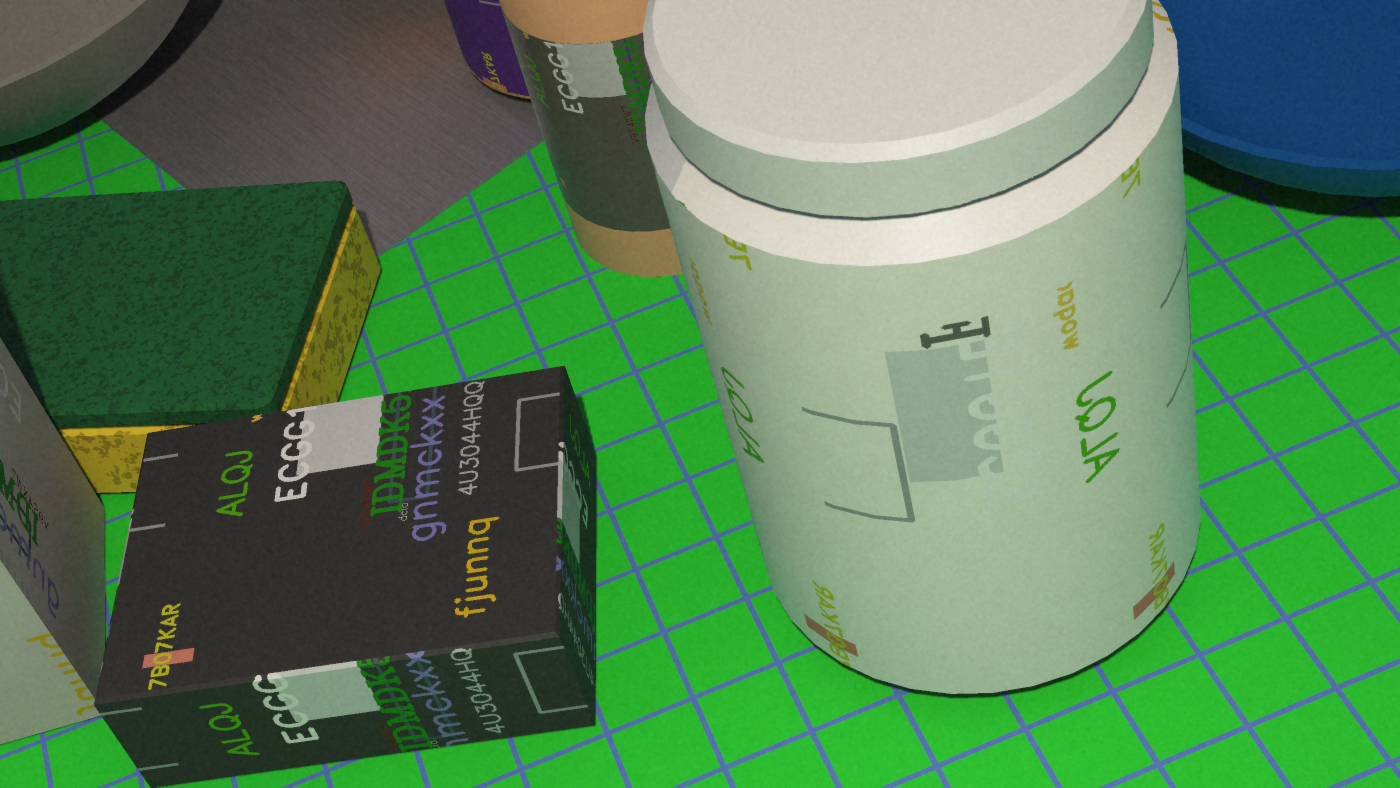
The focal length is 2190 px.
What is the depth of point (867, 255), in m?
0.337
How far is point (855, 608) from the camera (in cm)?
40.9
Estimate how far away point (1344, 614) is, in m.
0.420
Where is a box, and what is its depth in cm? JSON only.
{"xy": [357, 581], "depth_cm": 43.4}
